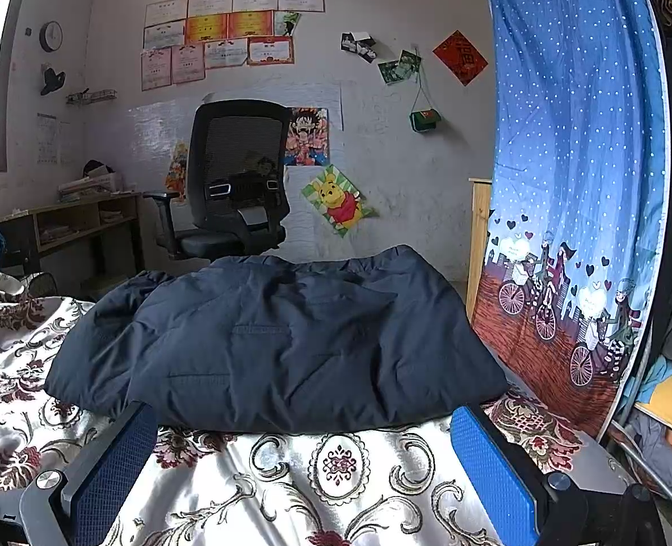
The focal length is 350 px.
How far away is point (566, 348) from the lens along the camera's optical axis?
733mm

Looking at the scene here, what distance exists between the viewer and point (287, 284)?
0.464 metres

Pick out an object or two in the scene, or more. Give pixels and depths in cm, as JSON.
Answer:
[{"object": "yellow bear poster", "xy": [336, 201], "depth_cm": 214.3}]

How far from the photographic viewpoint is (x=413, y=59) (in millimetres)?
1979

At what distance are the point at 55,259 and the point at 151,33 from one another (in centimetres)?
156.3

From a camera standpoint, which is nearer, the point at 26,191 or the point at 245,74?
the point at 26,191

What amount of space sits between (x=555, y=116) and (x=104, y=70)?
2.441 meters

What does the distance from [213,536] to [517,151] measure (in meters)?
1.138

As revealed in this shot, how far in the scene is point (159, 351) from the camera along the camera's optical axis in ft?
1.123

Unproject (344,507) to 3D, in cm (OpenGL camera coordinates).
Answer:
(1.3, -20.7, -26.1)

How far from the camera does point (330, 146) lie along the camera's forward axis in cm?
205.4

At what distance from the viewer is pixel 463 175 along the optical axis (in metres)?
2.223

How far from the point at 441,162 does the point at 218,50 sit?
160.2cm

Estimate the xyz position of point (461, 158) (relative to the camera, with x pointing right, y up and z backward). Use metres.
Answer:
(0.865, 0.792, -2.191)

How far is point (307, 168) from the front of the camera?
2.068 meters

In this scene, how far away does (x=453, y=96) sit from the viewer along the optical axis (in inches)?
81.89

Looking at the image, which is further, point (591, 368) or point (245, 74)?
point (245, 74)

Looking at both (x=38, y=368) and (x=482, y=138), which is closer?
(x=38, y=368)
